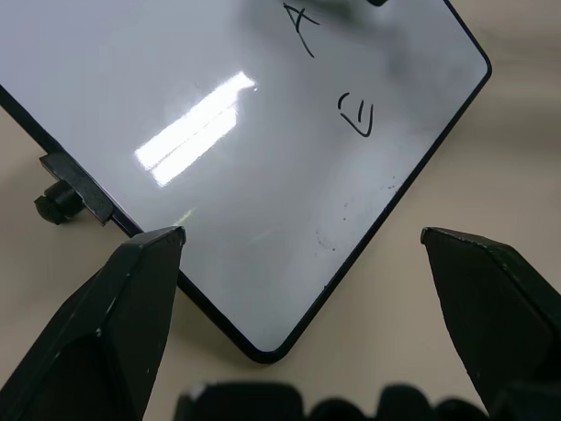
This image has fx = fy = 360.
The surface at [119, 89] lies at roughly 6 inches from the camera.
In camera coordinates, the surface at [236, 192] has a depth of 7 inches.
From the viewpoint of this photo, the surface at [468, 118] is 10 inches away.
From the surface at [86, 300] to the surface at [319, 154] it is 6 inches.
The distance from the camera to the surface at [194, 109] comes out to 6 inches.
